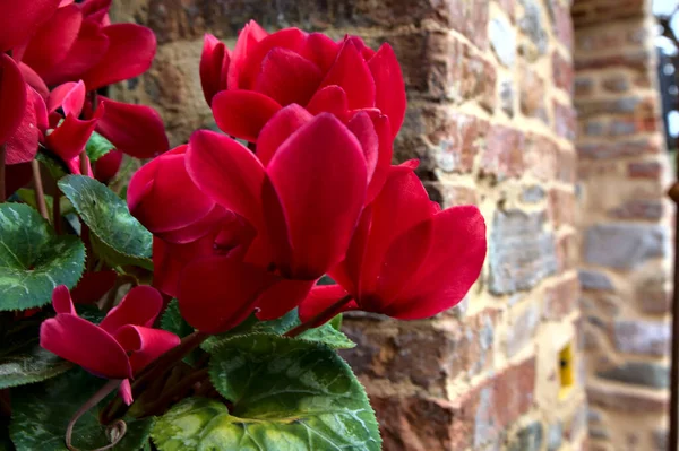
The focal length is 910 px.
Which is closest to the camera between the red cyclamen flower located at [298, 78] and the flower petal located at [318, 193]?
The flower petal.
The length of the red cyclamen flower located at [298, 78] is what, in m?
0.065 metres.
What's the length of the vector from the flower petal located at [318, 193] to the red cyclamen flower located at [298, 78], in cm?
6.0 centimetres.
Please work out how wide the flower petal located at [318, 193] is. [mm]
25 millimetres.
